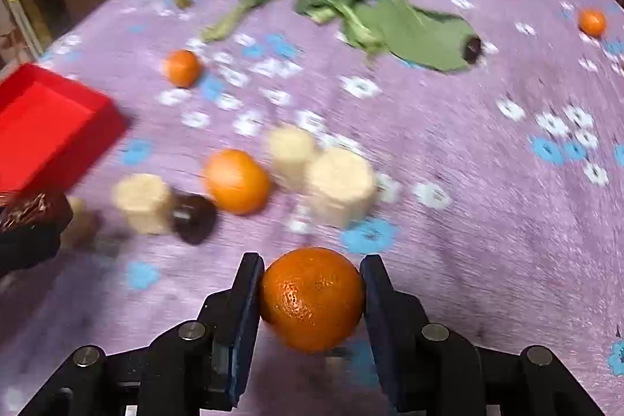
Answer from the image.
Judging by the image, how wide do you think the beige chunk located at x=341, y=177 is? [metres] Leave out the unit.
0.033
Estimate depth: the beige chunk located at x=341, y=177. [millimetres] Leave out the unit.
171
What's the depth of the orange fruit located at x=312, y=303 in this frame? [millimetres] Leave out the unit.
99
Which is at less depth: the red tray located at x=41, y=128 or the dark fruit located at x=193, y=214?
dark fruit
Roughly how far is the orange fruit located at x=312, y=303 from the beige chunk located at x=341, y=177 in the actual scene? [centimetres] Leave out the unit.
8.2
